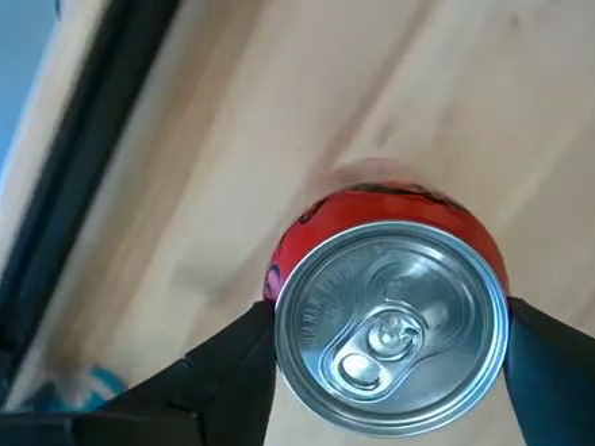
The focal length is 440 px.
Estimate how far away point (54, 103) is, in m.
0.187
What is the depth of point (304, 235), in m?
0.094
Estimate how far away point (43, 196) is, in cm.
20.2
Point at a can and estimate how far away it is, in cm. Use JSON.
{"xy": [386, 284], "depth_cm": 8.8}
